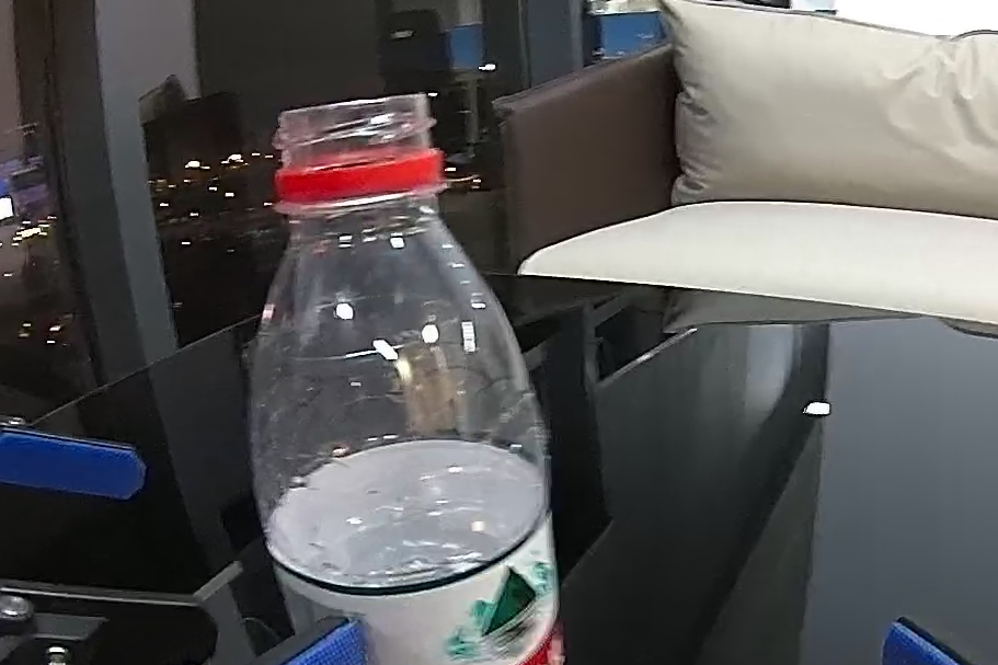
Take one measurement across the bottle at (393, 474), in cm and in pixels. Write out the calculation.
Physical size: about 5.6 cm
Endpoints: (255, 488), (545, 459)
Apparent size = sqrt((545 - 255)^2 + (488 - 459)^2) = 291 px
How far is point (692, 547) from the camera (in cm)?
32.1
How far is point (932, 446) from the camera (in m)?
0.397
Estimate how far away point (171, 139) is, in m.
1.228
